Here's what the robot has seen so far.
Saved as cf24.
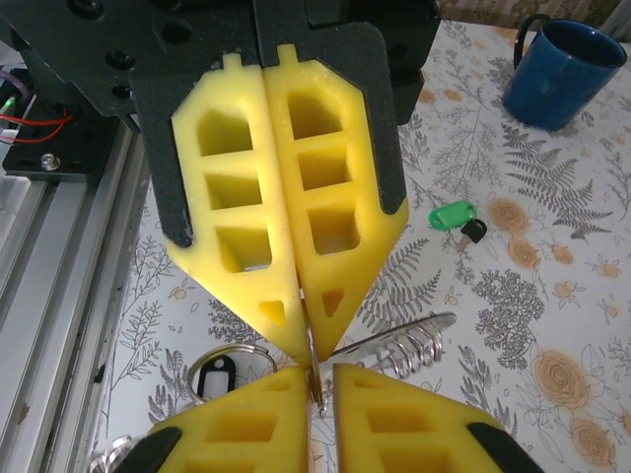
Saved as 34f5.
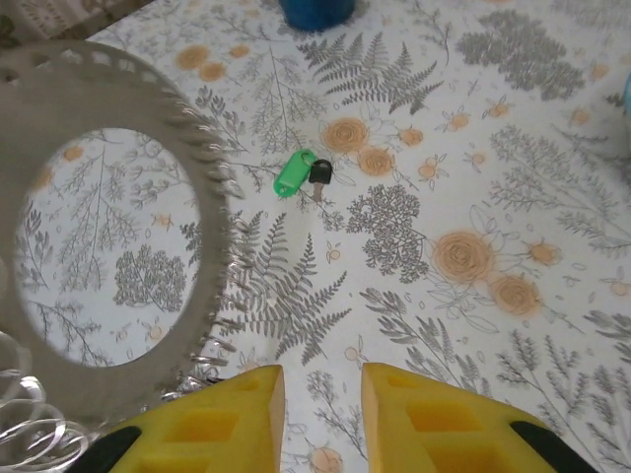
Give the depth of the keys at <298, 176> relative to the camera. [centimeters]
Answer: approx. 32.2 cm
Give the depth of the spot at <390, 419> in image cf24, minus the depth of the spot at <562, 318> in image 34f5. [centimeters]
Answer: -17.1 cm
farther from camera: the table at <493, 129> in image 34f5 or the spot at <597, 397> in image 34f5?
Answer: the table at <493, 129> in image 34f5
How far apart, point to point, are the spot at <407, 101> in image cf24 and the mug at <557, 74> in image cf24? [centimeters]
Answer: approx. 35.3 cm
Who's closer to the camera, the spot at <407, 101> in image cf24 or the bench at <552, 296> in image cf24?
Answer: the spot at <407, 101> in image cf24
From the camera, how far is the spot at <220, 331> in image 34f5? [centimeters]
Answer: approx. 27.4 cm
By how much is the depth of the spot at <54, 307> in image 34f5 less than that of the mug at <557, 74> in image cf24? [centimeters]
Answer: 8.2 cm
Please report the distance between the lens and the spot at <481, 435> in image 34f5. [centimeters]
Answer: approx. 6.0 cm
